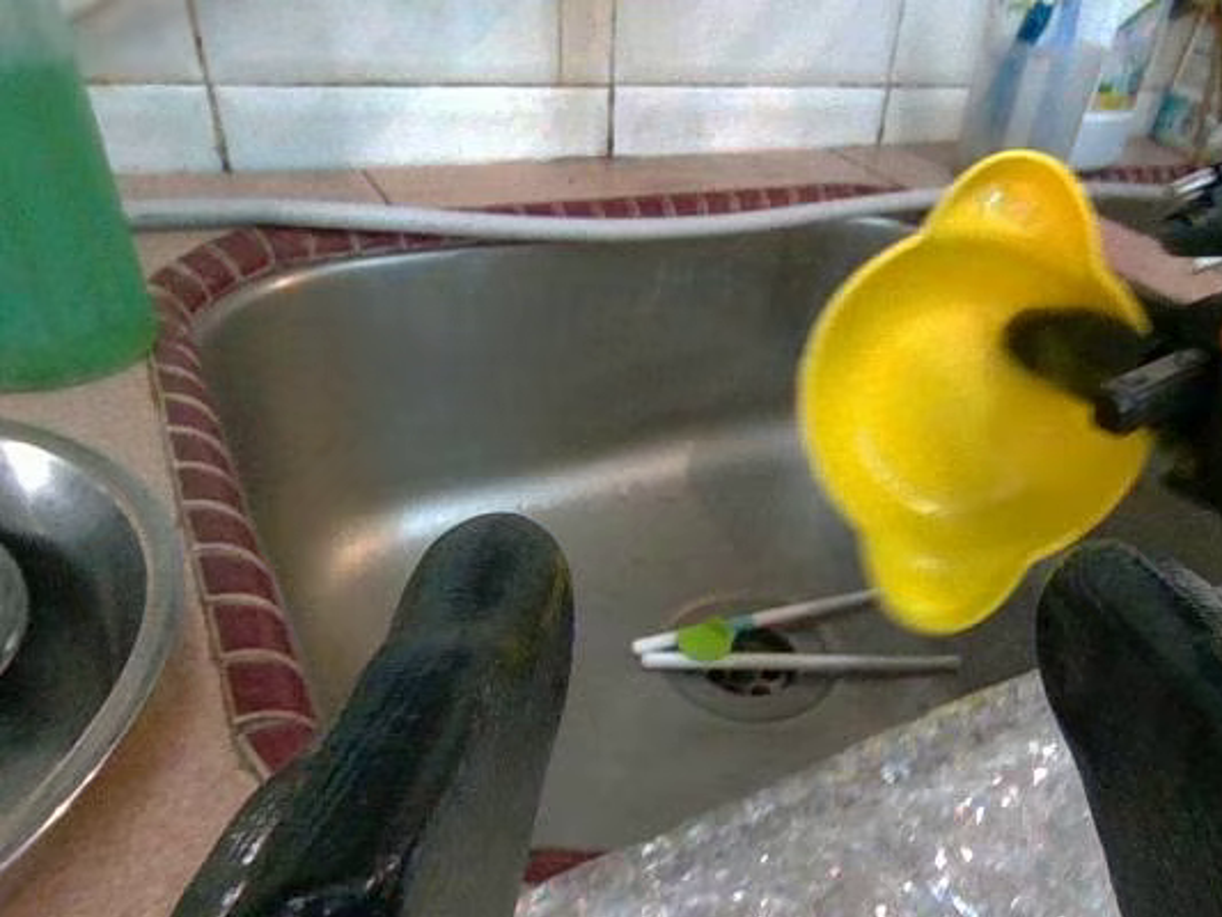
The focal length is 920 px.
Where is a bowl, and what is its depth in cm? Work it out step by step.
Pixel: (964, 425)
Edges: (868, 262), (1093, 526)
Span in pixels = √((1093 - 868)² + (526 - 262)²) = 347 px
Actual span ≈ 10.5 cm
Depth = focal length · actual span / span in pixels = 920 · 10.5 / 347 = 27.8 cm
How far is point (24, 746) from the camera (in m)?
0.164
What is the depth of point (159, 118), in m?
0.399
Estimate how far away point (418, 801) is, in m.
0.061
